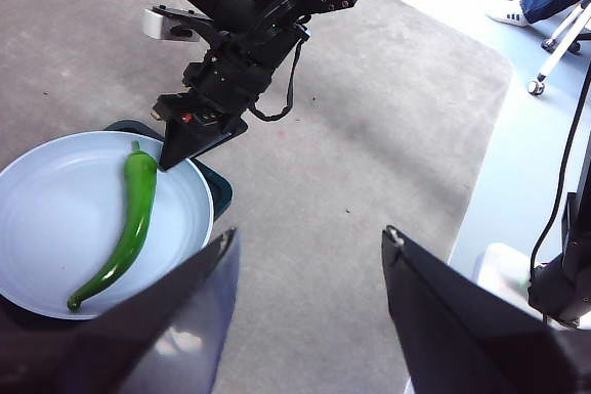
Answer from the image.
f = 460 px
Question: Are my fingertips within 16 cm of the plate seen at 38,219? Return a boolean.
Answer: false

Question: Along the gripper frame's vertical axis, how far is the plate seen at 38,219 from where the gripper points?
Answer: 14.4 cm down

